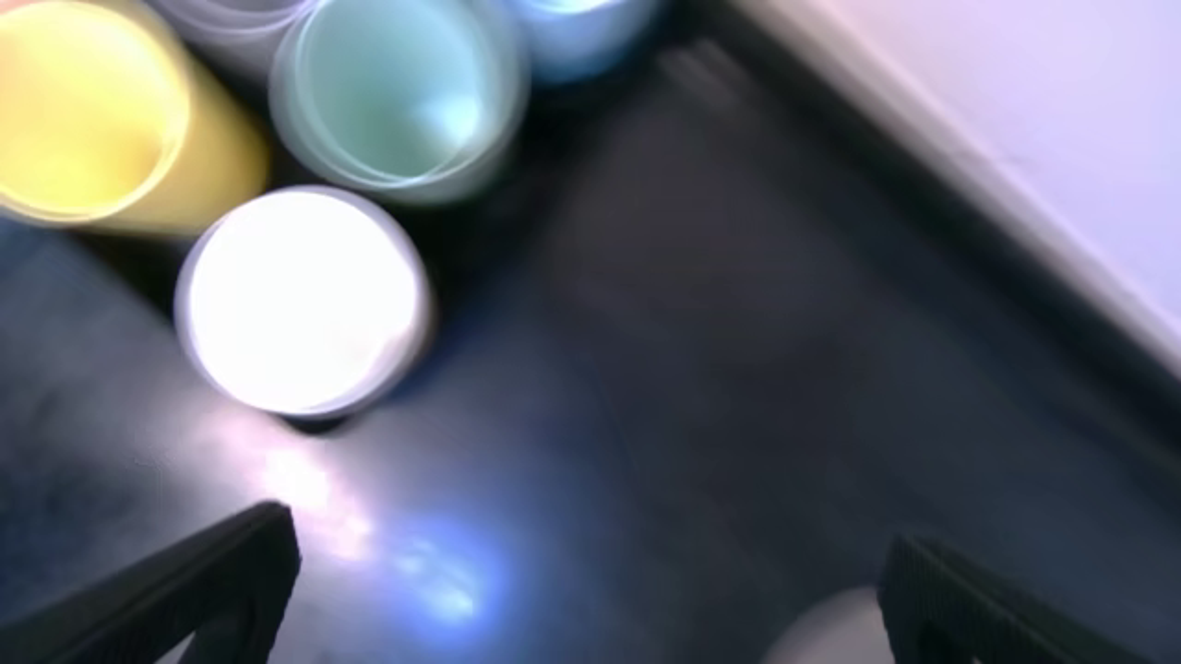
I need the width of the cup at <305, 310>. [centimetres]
8.0 centimetres

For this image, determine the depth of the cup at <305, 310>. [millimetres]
204 millimetres

